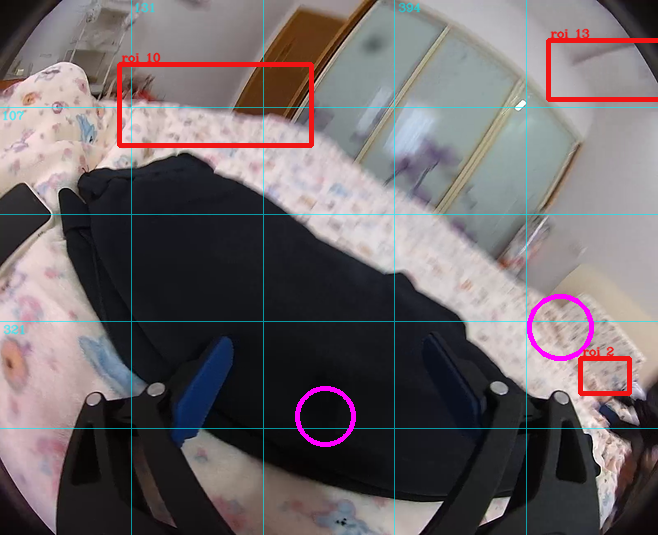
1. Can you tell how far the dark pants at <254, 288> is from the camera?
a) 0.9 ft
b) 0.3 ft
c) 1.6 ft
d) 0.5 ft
d
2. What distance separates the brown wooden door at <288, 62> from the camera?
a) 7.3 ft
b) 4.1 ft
a
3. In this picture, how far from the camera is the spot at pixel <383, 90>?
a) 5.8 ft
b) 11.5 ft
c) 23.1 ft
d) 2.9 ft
a
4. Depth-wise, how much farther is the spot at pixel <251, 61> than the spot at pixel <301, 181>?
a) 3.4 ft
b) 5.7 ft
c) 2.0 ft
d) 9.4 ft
b
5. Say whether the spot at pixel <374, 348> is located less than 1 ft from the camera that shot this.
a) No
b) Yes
b
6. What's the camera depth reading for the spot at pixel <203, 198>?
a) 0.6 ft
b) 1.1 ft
a
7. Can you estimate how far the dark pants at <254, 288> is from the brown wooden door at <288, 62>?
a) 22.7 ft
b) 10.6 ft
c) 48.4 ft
b
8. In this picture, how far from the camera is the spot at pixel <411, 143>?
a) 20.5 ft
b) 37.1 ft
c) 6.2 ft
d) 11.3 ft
c
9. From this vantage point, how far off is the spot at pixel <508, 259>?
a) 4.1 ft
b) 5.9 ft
b
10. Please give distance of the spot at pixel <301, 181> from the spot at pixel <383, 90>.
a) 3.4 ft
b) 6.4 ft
b
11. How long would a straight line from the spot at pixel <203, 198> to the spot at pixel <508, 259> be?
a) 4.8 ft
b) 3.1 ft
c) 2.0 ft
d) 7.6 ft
d
